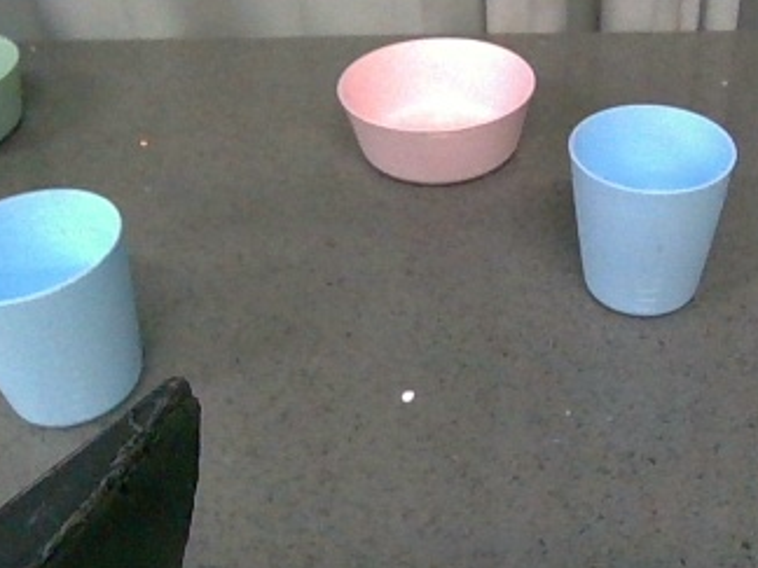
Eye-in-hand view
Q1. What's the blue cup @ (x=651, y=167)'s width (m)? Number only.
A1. 0.066

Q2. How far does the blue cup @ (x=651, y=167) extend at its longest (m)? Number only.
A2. 0.105

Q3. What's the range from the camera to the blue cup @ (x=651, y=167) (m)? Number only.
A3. 0.477

